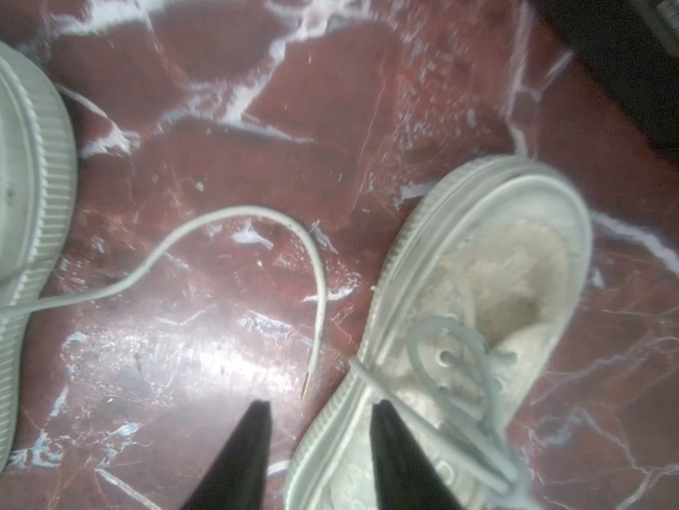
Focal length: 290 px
Relative to the end effector, the shoe near (x=480, y=285) falls on the right.
In the end effector's own frame, reaching the marble near (x=313, y=109) takes a move of 0.5 centimeters to the left, 8.2 centimeters up and 12.9 centimeters forward.
The forward offset of the shoe near (x=480, y=285) from the gripper's fingertips along the gripper's axis is 5.8 centimeters.
